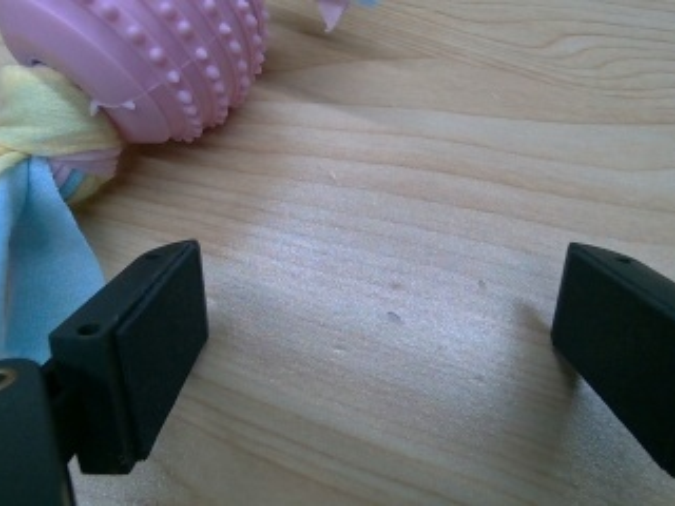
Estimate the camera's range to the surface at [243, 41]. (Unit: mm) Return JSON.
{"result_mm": 102}

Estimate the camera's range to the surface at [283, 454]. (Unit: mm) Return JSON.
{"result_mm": 91}

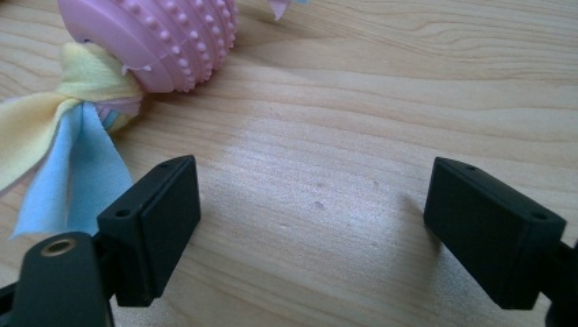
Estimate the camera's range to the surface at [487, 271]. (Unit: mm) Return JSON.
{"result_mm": 68}

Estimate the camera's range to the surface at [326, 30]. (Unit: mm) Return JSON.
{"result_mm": 144}

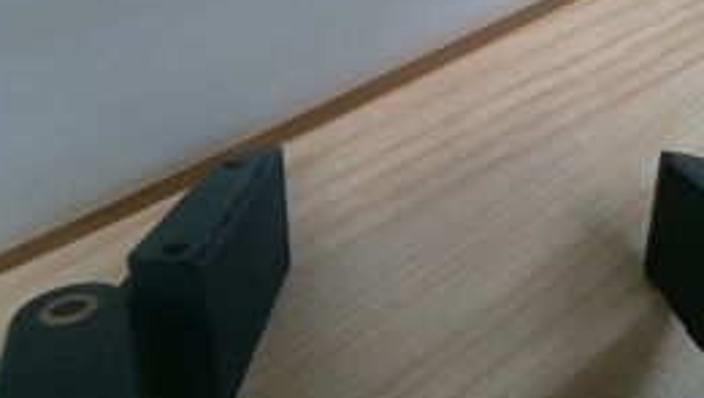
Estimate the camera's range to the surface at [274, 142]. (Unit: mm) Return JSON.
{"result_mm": 119}

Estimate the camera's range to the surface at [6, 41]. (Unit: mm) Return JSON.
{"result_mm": 72}

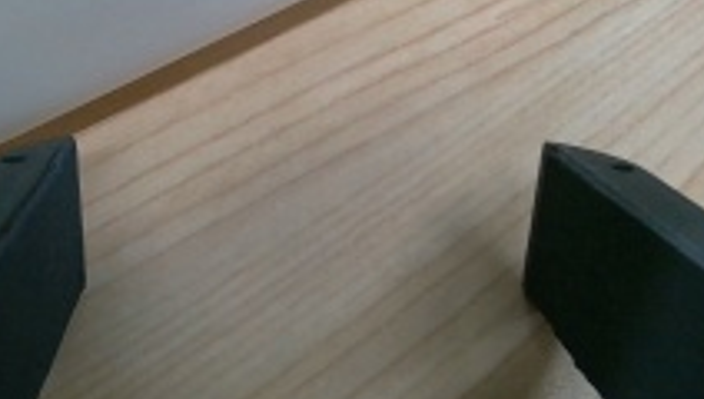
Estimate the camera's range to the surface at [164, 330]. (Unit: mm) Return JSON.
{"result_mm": 100}

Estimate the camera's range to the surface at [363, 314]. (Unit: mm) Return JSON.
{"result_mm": 105}

